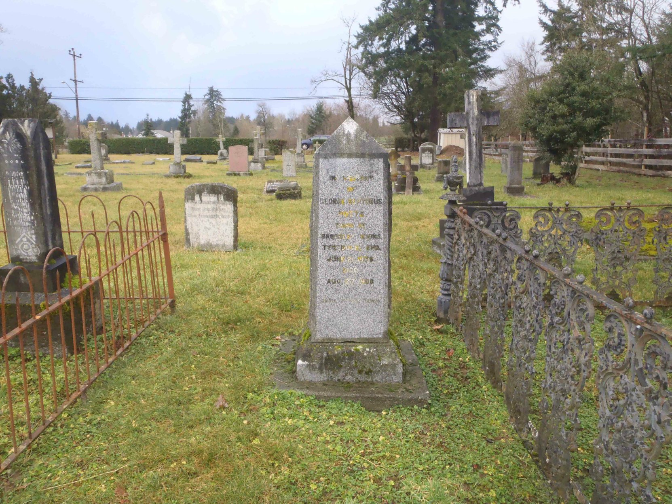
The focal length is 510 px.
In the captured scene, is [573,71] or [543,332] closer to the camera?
[543,332]

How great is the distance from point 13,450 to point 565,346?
3222mm

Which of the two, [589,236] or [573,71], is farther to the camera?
[573,71]

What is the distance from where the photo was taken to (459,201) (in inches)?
306

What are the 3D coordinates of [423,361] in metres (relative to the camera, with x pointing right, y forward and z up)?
(0.78, 4.59, -0.99)

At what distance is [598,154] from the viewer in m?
23.8

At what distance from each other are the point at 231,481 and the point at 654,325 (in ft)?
7.40

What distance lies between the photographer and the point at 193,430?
3342mm

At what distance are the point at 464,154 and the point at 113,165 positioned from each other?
63.6ft

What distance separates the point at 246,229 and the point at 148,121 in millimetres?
49557

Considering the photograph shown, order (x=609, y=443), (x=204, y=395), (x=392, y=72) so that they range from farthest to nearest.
(x=392, y=72) → (x=204, y=395) → (x=609, y=443)

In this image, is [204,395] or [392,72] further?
[392,72]

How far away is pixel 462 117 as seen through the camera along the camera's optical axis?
1012cm

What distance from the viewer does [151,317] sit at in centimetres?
531

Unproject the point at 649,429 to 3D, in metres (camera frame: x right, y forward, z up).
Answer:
(1.30, 2.12, -0.74)

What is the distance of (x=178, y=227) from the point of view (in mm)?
10531

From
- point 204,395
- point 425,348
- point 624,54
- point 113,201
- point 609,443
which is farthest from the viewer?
point 624,54

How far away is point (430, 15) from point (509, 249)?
33.8 meters

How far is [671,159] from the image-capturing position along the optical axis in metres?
18.7

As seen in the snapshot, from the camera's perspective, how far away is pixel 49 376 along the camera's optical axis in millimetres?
4188

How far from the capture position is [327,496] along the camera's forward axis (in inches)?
110

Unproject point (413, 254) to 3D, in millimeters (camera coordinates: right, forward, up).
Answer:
(1252, 8320, -33)

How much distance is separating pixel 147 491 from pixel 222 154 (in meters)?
32.2
